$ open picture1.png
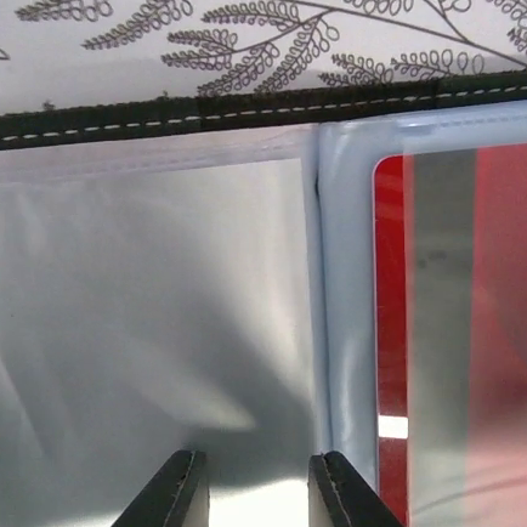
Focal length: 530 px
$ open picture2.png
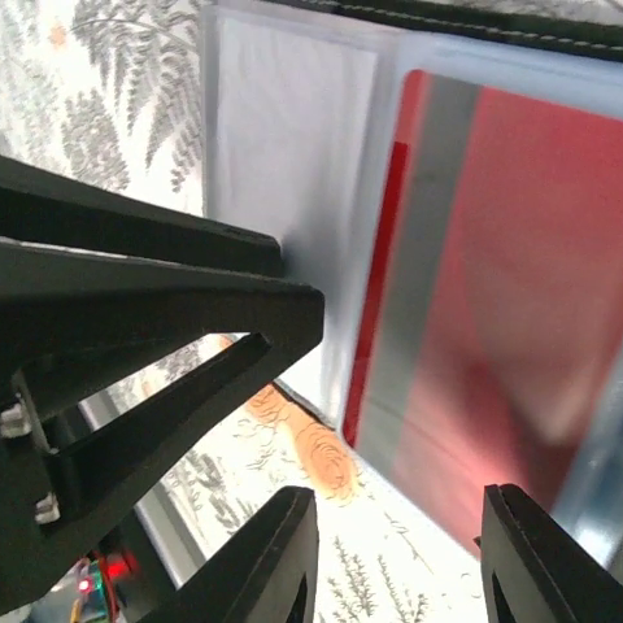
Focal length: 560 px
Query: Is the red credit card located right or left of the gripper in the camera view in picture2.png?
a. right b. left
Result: a
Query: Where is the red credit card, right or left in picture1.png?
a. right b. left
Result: a
